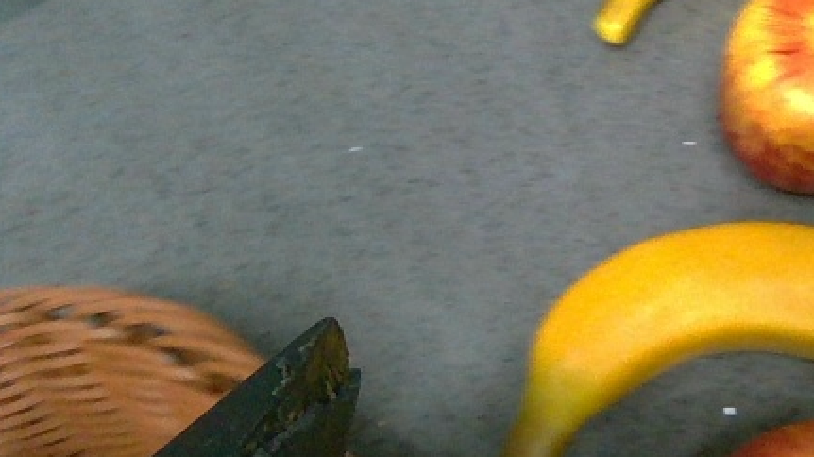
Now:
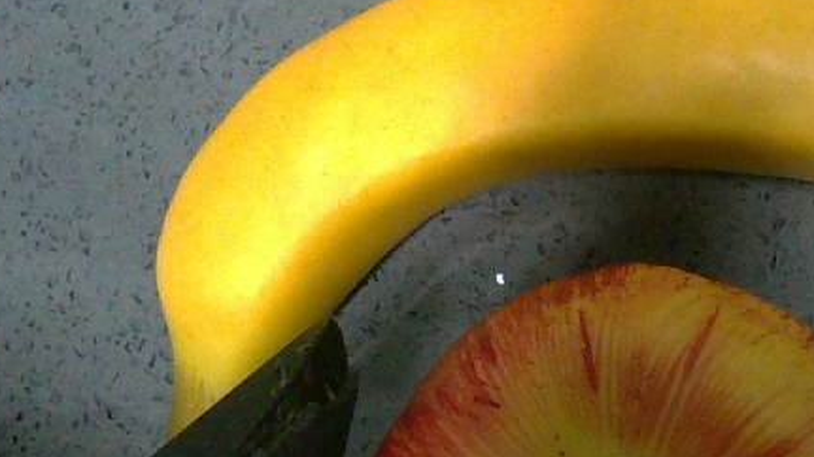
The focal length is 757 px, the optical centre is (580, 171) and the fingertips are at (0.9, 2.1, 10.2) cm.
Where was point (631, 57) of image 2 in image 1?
out of view
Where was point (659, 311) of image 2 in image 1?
out of view
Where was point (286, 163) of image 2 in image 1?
[647, 300]
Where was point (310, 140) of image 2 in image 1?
[666, 291]
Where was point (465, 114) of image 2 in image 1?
[762, 305]
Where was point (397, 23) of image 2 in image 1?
[734, 241]
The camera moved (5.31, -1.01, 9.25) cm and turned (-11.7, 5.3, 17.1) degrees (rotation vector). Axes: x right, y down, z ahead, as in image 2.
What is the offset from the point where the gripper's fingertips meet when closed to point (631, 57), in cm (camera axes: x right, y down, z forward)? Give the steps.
Same point in image 1: out of view, so can't triangulate
Depth ≈ 12.3 cm
Right of the camera = (x − centre x) × depth / focal length = (631 − 580) × 12.3 / 757 = 0.8 cm
Down from the camera = (y − centre y) × depth / focal length = (57 − 171) × 12.3 / 757 = -1.9 cm
From the fingertips = (right, down, depth) − fingertips = (0.8, -1.9, 12.3) − (0.9, 2.1, 10.2) = (-0.1, -4.0, 2.1) cm
Between the fingers? no
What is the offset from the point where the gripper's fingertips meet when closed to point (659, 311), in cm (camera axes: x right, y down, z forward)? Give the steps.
Same point in image 1: out of view, so can't triangulate
Depth ≈ 8.0 cm
Right of the camera = (x − centre x) × depth / focal length = (659 − 580) × 8.0 / 757 = 0.8 cm
Down from the camera = (y − centre y) × depth / focal length = (311 − 171) × 8.0 / 757 = 1.5 cm
From the fingertips = (right, down, depth) − fingertips = (0.8, 1.5, 8.0) − (0.9, 2.1, 10.2) = (-0.1, -0.6, -2.2) cm
Between the fingers? maybe
